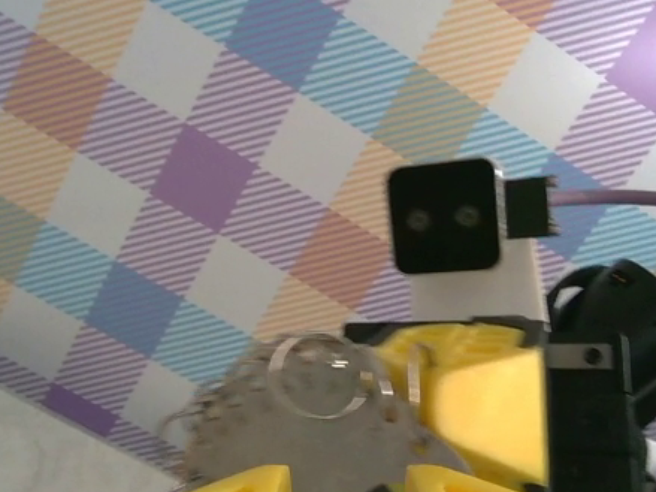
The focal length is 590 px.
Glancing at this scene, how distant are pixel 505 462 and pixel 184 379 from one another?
2.010 ft

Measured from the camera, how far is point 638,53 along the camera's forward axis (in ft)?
1.956

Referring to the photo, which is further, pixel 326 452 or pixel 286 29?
pixel 286 29

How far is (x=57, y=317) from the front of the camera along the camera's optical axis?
685mm

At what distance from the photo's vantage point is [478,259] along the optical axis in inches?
8.37

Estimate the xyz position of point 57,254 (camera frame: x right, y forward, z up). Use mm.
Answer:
(-305, 669, -11)

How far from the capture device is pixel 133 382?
0.700 m

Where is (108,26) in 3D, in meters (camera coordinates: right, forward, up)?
(-0.223, 0.612, 0.223)

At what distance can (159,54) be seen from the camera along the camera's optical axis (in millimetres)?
616

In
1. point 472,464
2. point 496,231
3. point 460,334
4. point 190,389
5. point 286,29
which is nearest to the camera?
point 472,464

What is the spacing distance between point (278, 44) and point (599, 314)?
455 mm

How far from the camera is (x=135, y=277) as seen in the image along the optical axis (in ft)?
2.202

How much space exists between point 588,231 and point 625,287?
41.0 centimetres

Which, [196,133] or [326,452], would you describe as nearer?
[326,452]

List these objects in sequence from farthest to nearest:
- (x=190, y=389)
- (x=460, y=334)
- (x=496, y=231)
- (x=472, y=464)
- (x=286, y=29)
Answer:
(x=190, y=389), (x=286, y=29), (x=496, y=231), (x=460, y=334), (x=472, y=464)

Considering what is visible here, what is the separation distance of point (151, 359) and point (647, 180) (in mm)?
594

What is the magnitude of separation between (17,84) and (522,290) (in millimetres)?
605

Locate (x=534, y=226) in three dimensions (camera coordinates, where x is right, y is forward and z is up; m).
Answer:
(0.074, 0.208, 0.007)

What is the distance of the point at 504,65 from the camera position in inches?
23.77

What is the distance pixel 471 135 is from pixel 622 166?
6.59 inches

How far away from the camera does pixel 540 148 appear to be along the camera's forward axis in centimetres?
62.2

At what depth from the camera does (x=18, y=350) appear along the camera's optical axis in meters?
0.696

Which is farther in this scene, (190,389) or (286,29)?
(190,389)
